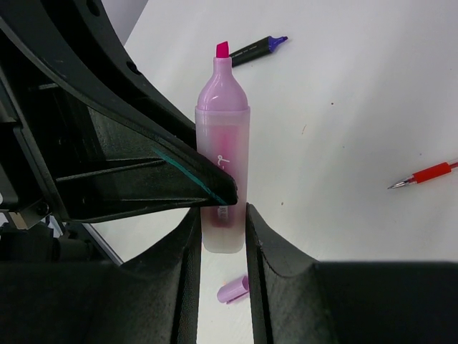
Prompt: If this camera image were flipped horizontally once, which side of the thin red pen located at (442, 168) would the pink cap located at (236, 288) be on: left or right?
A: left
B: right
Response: B

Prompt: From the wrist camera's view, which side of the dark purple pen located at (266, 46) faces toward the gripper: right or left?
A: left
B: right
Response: A

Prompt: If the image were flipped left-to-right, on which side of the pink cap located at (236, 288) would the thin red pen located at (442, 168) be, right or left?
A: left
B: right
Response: A

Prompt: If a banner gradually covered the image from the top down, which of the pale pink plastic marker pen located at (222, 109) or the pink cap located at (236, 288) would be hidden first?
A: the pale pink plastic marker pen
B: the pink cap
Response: A

